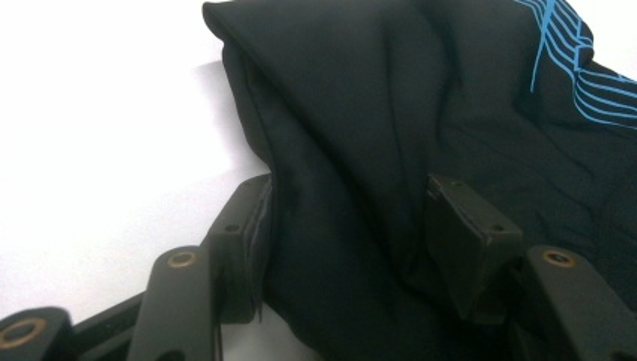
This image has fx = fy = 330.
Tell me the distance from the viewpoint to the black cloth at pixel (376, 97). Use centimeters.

9.5 centimeters.

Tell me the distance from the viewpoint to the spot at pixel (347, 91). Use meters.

0.093 meters.

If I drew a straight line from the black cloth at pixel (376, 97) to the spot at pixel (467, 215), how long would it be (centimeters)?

4.3 centimeters.

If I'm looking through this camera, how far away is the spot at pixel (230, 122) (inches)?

4.6 inches.

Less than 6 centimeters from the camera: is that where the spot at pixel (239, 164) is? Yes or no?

No.

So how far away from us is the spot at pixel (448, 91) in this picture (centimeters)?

12.2 centimeters.

